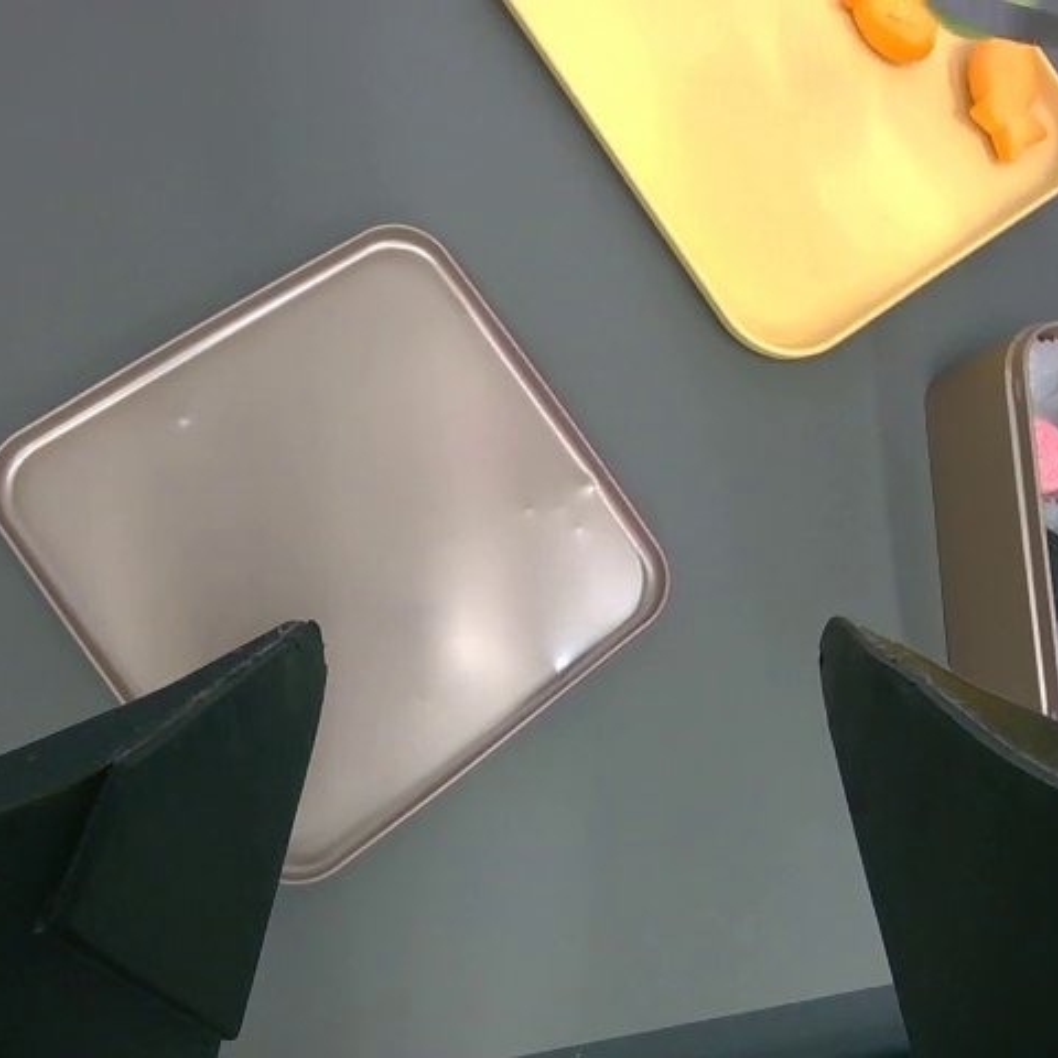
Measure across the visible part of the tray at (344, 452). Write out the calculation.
Actual span ≈ 19.2 cm
Opposite edges: (118, 693), (545, 386)
Apparent span = √((545 - 118)² + (693 - 386)²) = 526 px
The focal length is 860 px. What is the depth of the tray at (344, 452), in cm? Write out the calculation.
Depth = focal length × actual span / apparent span = 860 × 19.2 / 526 = 31.4 cm
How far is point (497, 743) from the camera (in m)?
0.322
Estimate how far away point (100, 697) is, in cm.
29.7
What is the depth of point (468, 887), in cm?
31.5
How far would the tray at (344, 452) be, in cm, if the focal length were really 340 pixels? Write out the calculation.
Depth = focal length × actual span / apparent span = 340 × 19.2 / 526 = 12.4 cm
